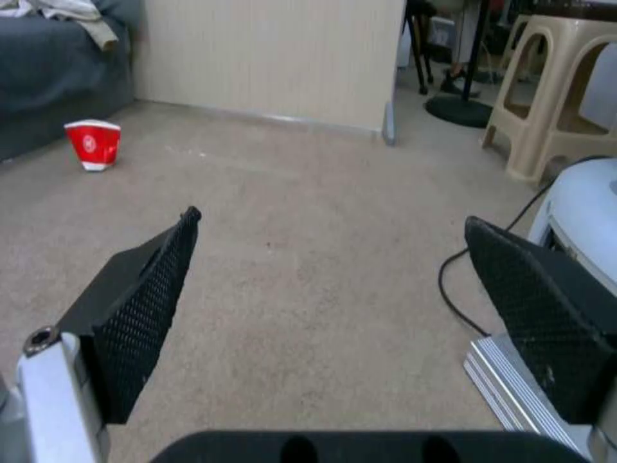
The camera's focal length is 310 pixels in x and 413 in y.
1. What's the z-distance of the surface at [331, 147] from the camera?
~48.1 inches
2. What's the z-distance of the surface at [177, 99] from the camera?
~57.1 inches
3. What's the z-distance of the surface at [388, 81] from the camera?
~51.4 inches
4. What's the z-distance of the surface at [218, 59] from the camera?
~53.6 inches
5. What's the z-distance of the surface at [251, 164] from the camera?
~41.7 inches
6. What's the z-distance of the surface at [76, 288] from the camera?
~23.1 inches
